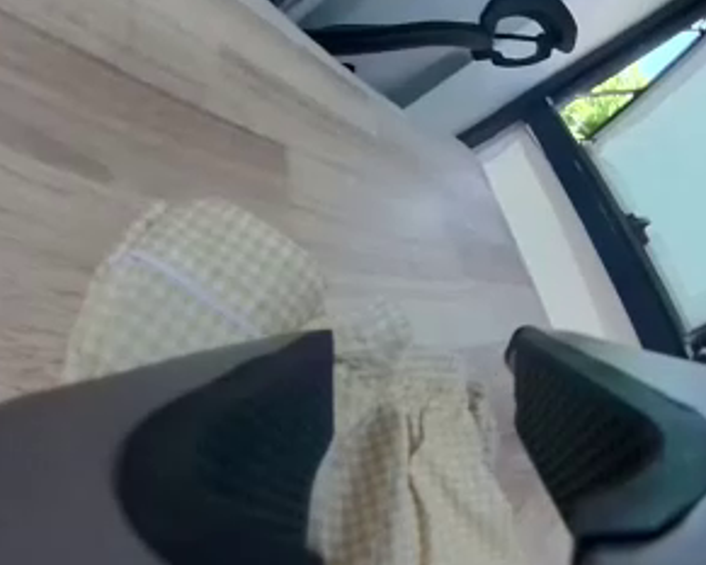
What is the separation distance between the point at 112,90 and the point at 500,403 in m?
0.389

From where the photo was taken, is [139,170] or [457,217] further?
[457,217]

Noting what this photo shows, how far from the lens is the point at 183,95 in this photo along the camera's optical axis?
200 millimetres

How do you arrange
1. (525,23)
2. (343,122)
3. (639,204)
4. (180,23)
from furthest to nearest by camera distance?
(639,204) → (525,23) → (343,122) → (180,23)

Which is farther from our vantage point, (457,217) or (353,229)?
(457,217)

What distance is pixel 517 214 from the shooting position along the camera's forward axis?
3.312 feet

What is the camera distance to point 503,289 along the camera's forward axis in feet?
1.559

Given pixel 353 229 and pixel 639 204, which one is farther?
pixel 639 204

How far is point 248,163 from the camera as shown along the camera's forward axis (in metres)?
0.226

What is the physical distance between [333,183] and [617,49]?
1.047 meters

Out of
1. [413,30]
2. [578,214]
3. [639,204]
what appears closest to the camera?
[413,30]

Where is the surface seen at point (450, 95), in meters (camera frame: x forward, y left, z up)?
(0.895, -0.264, 0.511)

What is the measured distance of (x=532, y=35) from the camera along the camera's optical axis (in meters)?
0.509

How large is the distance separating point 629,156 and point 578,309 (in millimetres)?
599

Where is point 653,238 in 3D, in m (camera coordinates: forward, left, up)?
(0.942, -0.948, 0.075)

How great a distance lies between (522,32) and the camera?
51.4 centimetres

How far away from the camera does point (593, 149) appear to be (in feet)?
3.529

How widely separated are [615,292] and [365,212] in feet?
2.657

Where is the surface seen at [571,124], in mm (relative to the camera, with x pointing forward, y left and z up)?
(875, -639, 431)

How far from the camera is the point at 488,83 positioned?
863 mm

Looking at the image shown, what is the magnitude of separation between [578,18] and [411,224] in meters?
0.845

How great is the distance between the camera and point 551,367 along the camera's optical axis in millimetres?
79

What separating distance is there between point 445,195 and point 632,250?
0.629 meters
